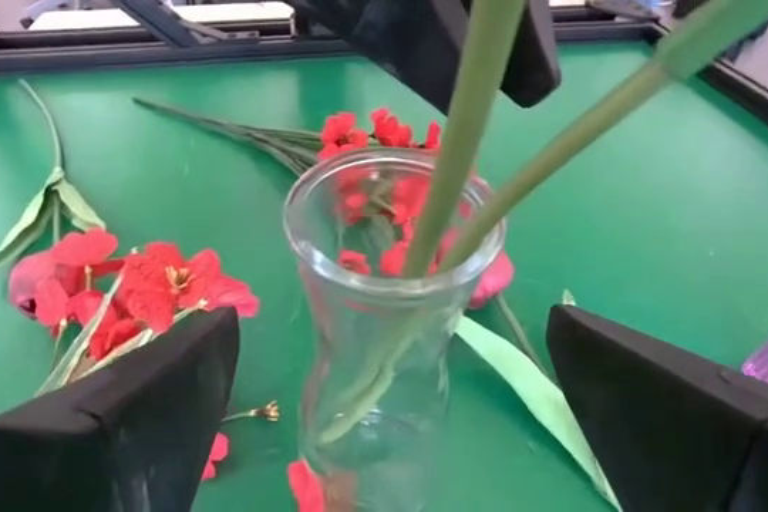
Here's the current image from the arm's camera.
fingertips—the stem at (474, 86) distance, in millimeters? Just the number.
63
